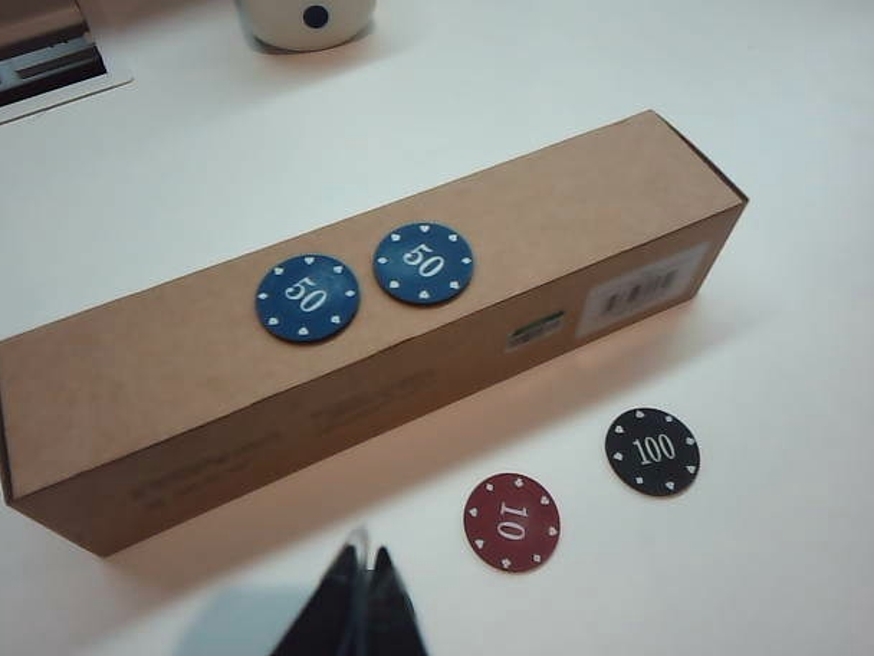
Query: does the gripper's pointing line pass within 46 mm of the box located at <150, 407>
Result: no
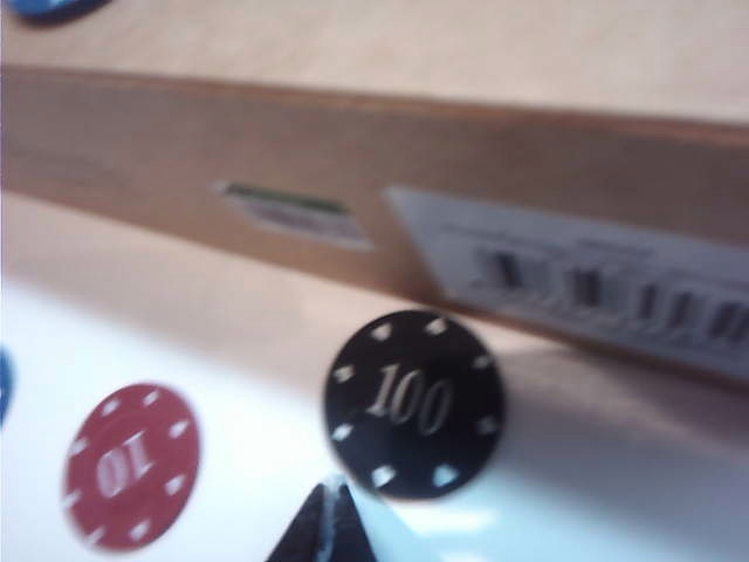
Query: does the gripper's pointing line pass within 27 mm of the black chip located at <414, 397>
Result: yes
